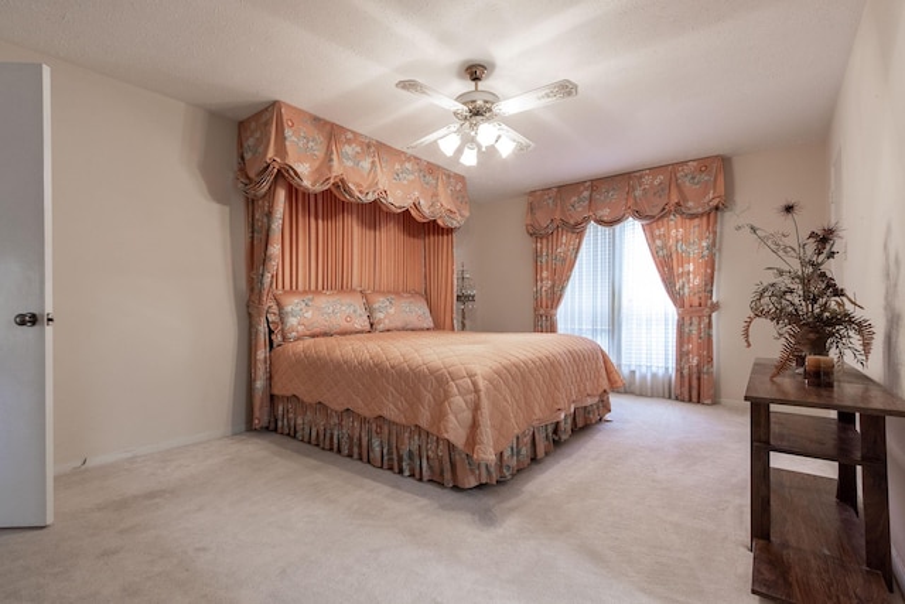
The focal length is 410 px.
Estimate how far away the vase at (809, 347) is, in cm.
156.7
